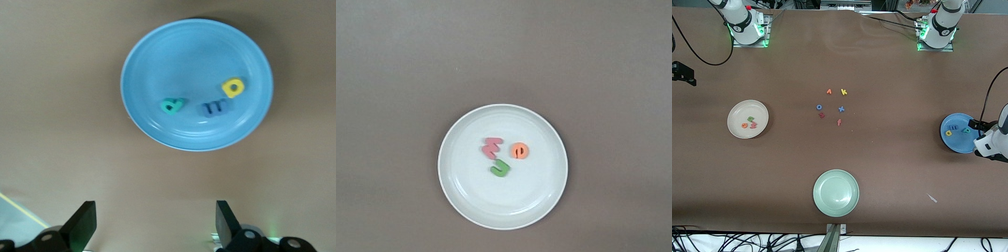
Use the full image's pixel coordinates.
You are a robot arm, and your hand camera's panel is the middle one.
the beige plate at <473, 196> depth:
58.4 cm
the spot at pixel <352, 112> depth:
59.4 cm
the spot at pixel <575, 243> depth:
58.2 cm
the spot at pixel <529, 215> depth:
57.1 cm
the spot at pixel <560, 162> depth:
55.4 cm
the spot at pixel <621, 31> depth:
54.0 cm
